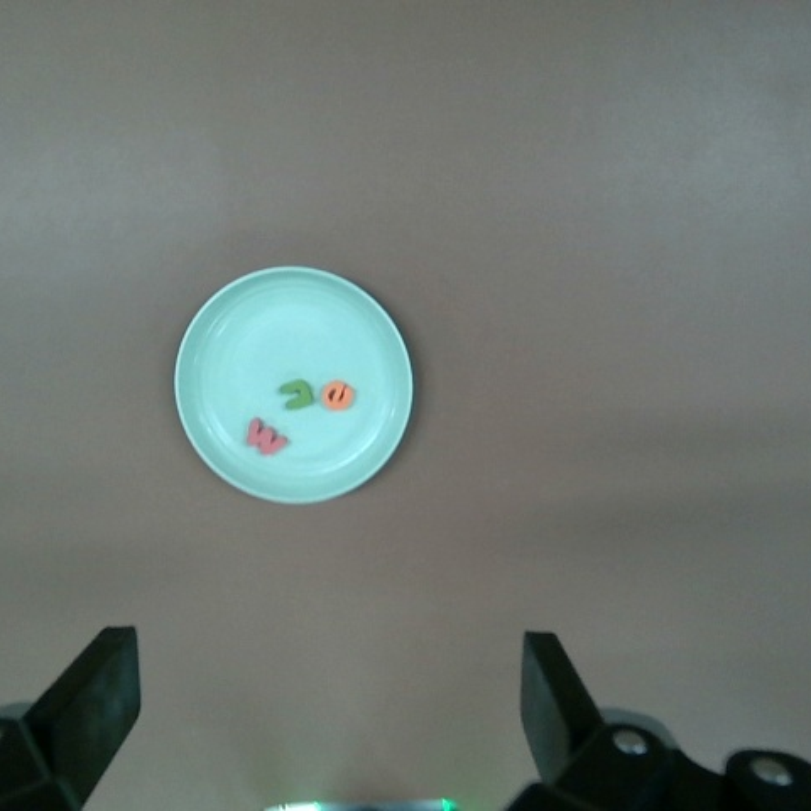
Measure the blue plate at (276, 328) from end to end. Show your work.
Real size ≈ 19.8 cm
Endpoints: (174, 385), (411, 385)
Size in the image = 411 - 174 = 237 px
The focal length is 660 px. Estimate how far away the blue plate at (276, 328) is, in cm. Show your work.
Distance = focal length × real size / size in the image = 660 × 19.8 / 237 = 55.1 cm
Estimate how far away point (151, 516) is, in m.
0.595
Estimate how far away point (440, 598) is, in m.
0.602
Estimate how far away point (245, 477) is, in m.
0.569
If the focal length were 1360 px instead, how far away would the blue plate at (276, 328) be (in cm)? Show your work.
Distance = focal length × real size / size in the image = 1360 × 19.8 / 237 = 113.6 cm
